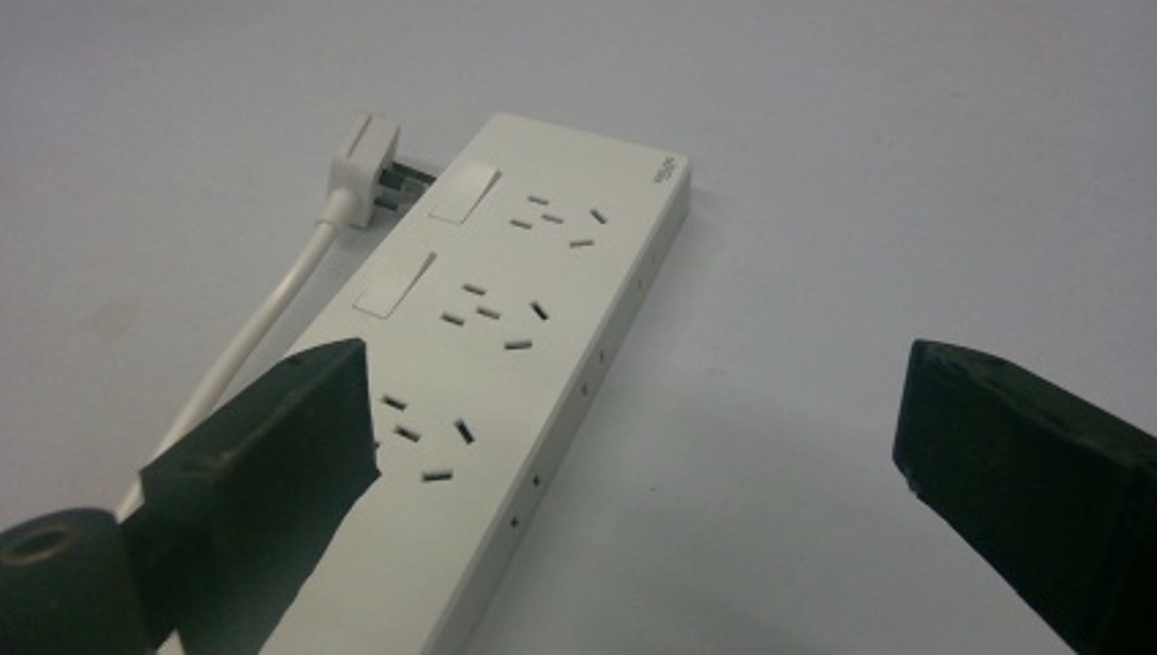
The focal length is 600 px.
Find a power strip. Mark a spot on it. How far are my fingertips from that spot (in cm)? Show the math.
Where the fingertips would meet: at (624, 361), depth ≈ 11.2 cm
Power strip: at (492, 298), depth ≈ 18.6 cm
Forward = object depth - fingertip depth = 18.6 - 11.2 = 7.4 cm
Right of the fingertips ≈ -3.5 cm
Down from the fingertips ≈ -1.5 cm
Total distance = √(forward² + right² + down²) = √(7.4² + (-3.5)² + (-1.5)²) = 8.3 cm
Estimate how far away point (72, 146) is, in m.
0.295
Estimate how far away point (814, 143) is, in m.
0.255
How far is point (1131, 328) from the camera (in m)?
0.192
